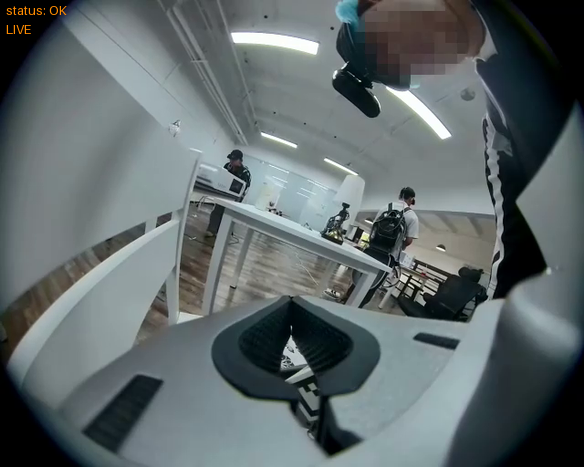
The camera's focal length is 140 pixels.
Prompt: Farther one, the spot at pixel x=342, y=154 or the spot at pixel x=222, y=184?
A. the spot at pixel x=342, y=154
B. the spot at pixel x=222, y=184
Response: A

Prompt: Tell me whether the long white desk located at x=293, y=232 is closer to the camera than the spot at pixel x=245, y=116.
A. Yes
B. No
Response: A

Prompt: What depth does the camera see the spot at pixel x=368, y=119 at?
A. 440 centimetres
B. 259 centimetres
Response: B

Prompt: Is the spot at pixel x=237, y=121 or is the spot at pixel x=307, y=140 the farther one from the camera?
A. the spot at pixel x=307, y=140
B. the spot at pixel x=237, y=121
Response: A

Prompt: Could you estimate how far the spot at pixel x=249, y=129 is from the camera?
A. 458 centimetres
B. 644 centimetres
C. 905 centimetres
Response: A

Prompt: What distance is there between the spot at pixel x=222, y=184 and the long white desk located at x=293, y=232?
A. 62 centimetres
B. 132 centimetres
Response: B

